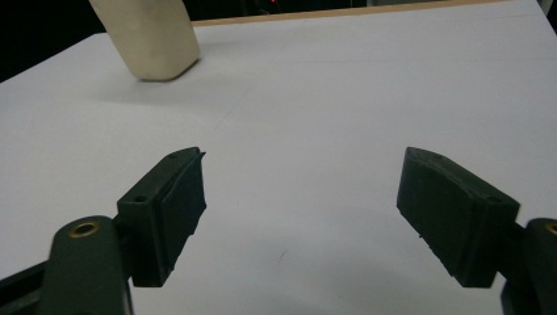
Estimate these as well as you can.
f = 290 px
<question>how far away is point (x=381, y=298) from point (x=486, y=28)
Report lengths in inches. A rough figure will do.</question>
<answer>About 13 in</answer>
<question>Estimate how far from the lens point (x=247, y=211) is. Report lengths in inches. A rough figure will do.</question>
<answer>About 7 in</answer>
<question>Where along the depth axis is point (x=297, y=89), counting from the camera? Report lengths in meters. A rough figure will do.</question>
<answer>About 0.29 m</answer>
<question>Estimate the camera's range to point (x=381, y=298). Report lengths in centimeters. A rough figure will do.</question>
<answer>About 13 cm</answer>
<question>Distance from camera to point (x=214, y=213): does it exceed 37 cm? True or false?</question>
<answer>False</answer>
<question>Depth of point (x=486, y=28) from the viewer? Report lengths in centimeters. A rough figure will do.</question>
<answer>About 31 cm</answer>
